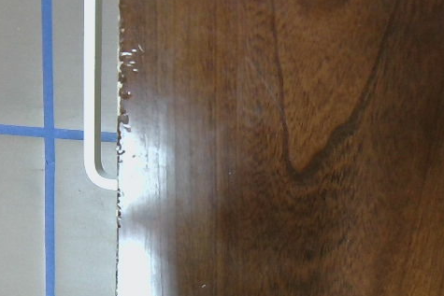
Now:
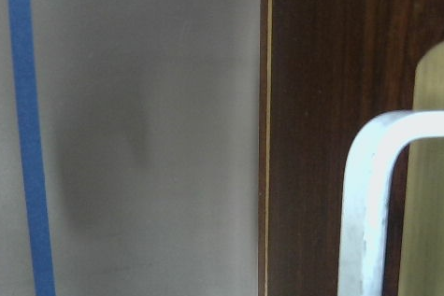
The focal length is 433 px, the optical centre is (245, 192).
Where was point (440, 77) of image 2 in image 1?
out of view
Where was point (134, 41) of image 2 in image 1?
out of view
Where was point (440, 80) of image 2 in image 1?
out of view
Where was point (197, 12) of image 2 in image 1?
out of view
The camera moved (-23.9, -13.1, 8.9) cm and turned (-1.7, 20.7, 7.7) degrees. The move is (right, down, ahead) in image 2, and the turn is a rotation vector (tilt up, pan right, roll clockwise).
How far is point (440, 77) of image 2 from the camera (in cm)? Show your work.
Match in image 1: out of view, so can't triangulate
Depth by eye ≈ 13.1 cm
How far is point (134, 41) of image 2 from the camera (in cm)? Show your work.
Match in image 1: out of view, so can't triangulate
Depth by eye ≈ 23.6 cm
